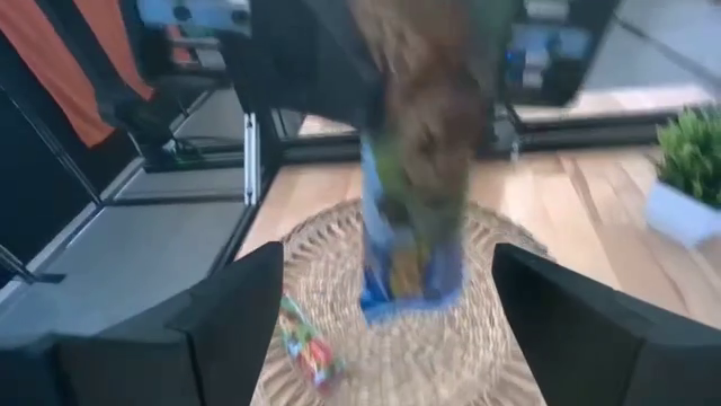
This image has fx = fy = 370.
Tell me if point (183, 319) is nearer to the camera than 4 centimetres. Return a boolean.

false

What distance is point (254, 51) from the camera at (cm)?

13.6

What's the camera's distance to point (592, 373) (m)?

0.069

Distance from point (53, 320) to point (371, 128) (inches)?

78.7

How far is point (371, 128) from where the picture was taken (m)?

0.093

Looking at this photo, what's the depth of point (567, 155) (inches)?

22.8

